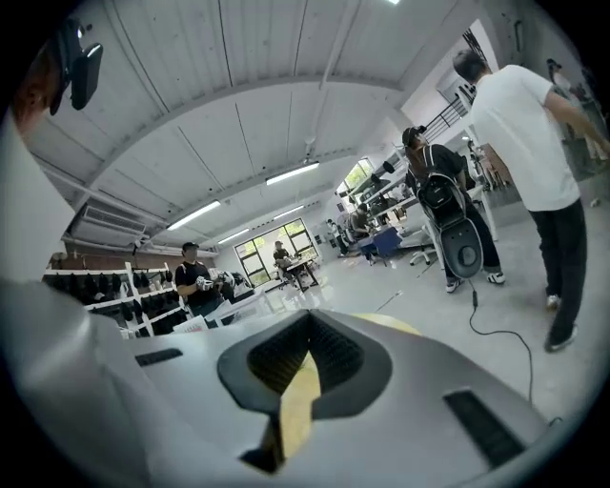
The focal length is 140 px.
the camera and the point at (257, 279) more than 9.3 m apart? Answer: no
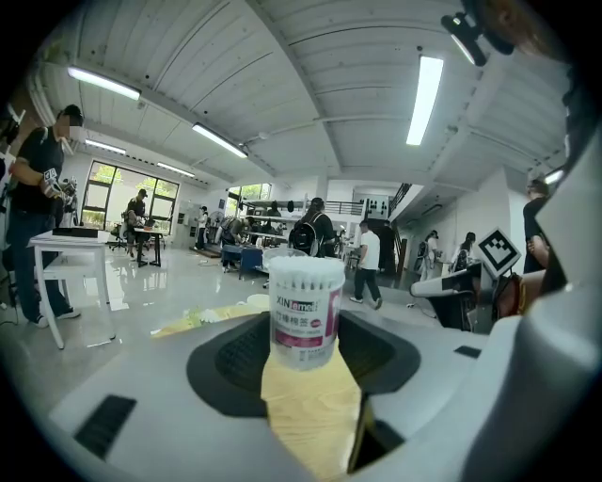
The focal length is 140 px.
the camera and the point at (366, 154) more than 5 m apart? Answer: no
